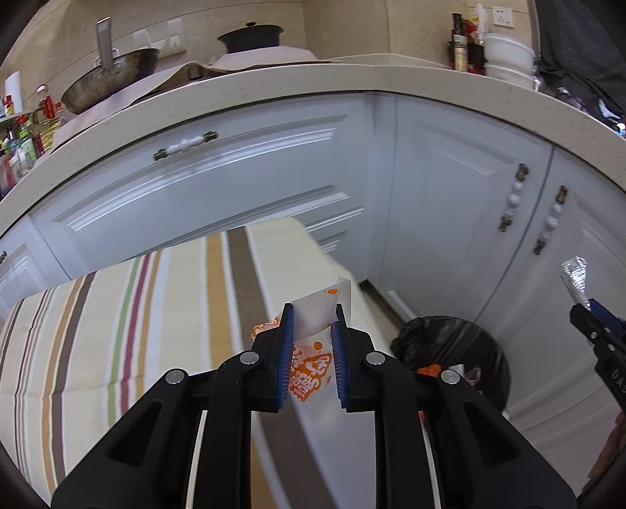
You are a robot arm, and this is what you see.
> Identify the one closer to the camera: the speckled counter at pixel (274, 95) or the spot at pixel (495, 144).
The spot at pixel (495, 144) is closer.
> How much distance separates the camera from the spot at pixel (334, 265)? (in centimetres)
Somewhere near 28.1 centimetres.
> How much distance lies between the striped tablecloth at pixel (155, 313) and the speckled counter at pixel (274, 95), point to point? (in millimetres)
That's roughly 394 millimetres.
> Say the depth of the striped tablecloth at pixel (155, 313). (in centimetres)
Around 23.4 centimetres.
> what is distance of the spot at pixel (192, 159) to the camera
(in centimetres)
About 38.8 centimetres.
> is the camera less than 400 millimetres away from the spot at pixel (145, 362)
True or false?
True
